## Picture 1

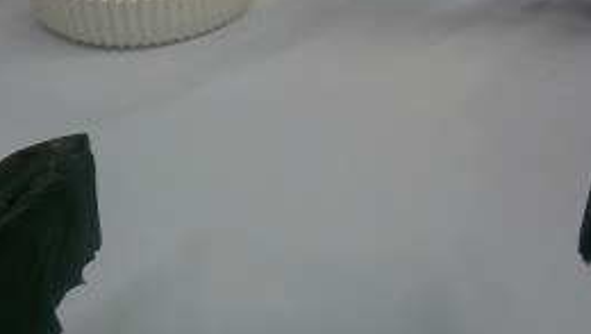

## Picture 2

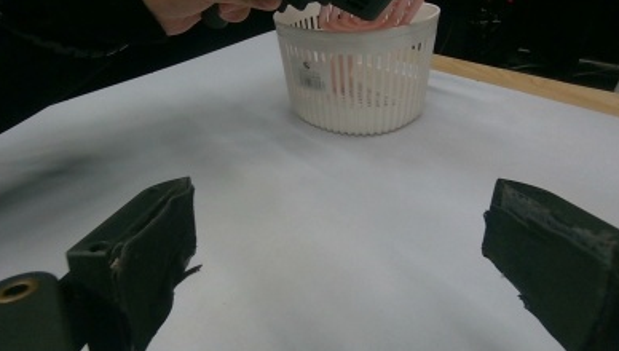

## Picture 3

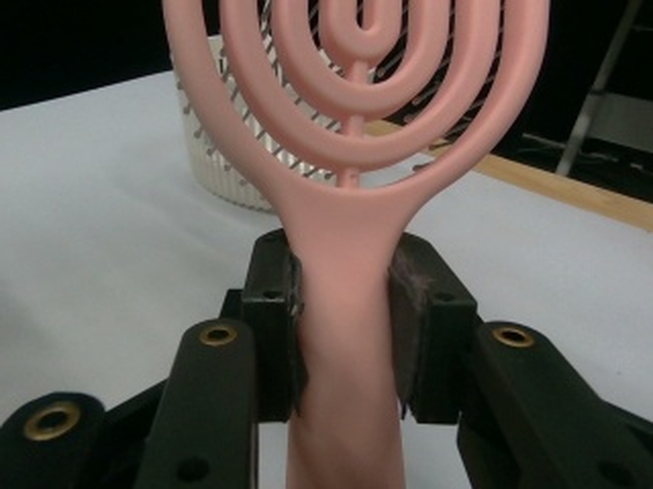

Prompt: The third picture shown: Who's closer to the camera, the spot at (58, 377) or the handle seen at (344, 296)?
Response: the handle seen at (344, 296)

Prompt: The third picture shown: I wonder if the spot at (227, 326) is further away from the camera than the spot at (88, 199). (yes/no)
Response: no

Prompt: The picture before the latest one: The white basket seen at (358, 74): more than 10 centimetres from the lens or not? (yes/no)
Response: yes

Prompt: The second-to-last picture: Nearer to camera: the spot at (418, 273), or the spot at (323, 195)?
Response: the spot at (418, 273)

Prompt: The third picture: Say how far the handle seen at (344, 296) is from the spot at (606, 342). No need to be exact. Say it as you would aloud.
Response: twenty-four centimetres

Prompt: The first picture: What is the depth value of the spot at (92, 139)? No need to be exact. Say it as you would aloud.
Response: twenty-three centimetres

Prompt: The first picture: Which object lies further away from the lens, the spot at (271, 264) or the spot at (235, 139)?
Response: the spot at (235, 139)

